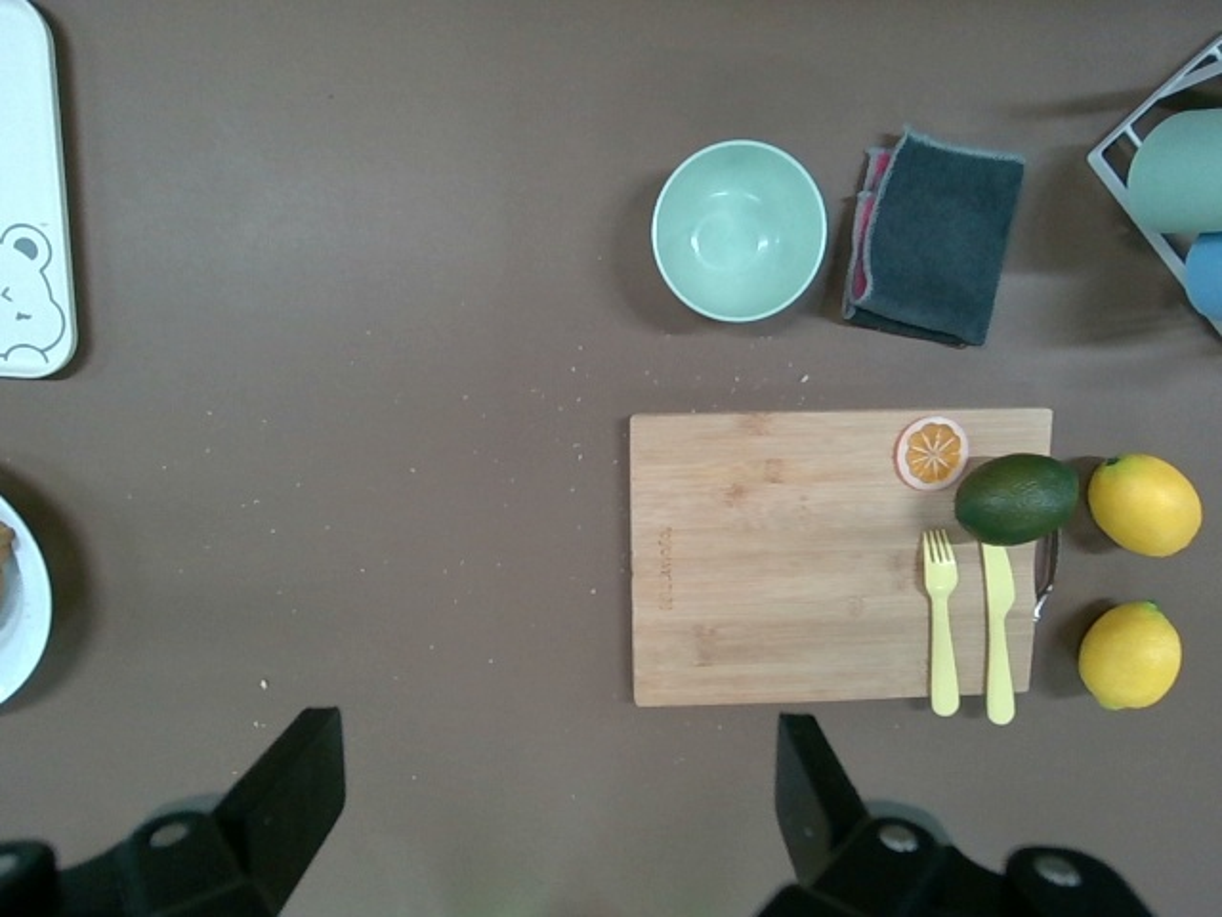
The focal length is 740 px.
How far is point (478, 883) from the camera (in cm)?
64.3
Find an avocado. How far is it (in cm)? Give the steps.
Pixel: (1012, 497)
Endpoints: (1016, 453), (1016, 543)
Span in pixels = 543 − 453 = 90 px
True span ≈ 6.5 cm
Distance = focal length × true span / span in pixels = 740 × 6.5 / 90 = 53.4 cm
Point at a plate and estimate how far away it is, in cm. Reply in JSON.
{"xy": [27, 583], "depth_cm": 56.0}
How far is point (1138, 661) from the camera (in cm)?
56.2
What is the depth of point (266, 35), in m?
0.522
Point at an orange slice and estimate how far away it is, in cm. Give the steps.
Pixel: (930, 453)
Endpoints: (931, 417), (931, 490)
Span in pixels = 490 − 417 = 73 px
True span ≈ 5.6 cm
Distance = focal length × true span / span in pixels = 740 × 5.6 / 73 = 56.8 cm
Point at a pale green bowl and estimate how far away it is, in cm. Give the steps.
Pixel: (739, 214)
Endpoints: (675, 294), (802, 167)
Span in pixels = √((802 − 675)² + (294 − 167)²) = 180 px
True span ≈ 11.9 cm
Distance = focal length × true span / span in pixels = 740 × 11.9 / 180 = 48.9 cm
